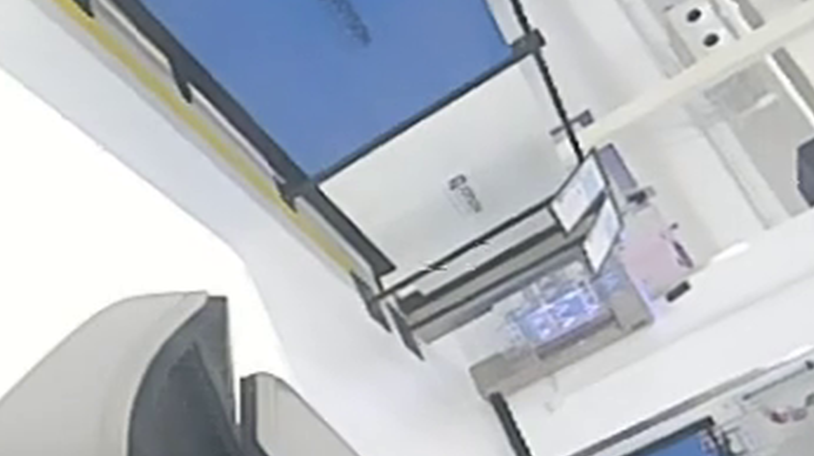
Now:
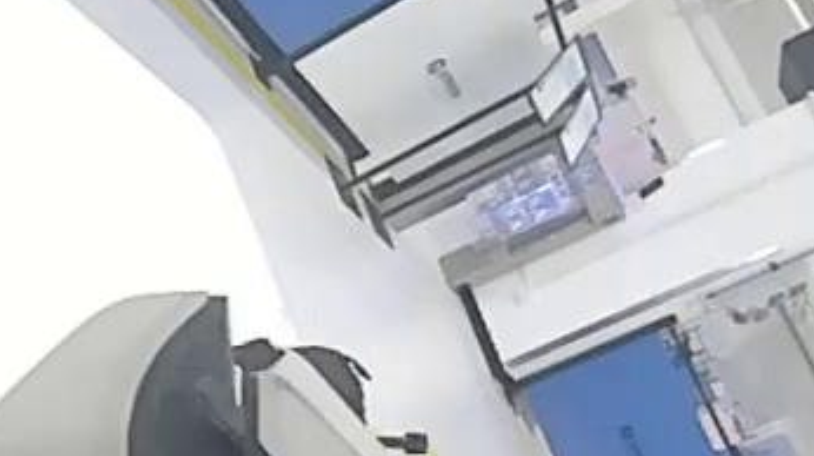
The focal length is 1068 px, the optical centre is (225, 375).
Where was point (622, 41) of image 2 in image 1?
[639, 151]
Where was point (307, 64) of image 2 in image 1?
[330, 185]
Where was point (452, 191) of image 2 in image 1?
[480, 302]
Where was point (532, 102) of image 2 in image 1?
[554, 213]
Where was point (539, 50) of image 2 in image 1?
[558, 163]
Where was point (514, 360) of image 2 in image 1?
out of view
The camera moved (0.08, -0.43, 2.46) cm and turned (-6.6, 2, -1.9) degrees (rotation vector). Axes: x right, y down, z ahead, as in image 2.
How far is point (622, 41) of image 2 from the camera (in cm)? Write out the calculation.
In image 1: (639, 151)
Lens distortion: small
Without the rotation = (639, 151) rotated by (6.6, -2, 1.9) degrees = (618, 36)
Disparity in y = 36 - 41 = -5 px, too small to triangulate
Depth: about 472.3 cm
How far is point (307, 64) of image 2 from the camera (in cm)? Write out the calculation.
In image 1: (330, 185)
Lens distortion: small
Without the rotation = (330, 185) rotated by (6.6, -2, 1.9) degrees = (303, 59)
Disparity in y = 59 - 64 = -5 px, too small to triangulate
Depth: about 349.7 cm
